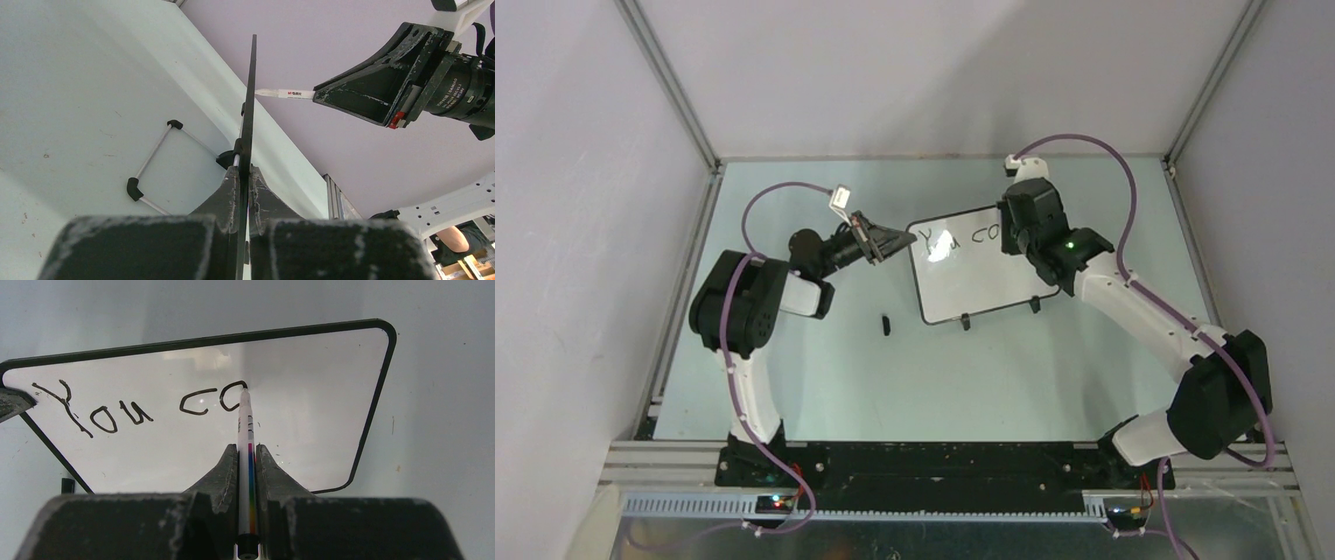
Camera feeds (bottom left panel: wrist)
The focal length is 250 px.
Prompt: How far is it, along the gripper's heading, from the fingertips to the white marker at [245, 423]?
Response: 18 mm

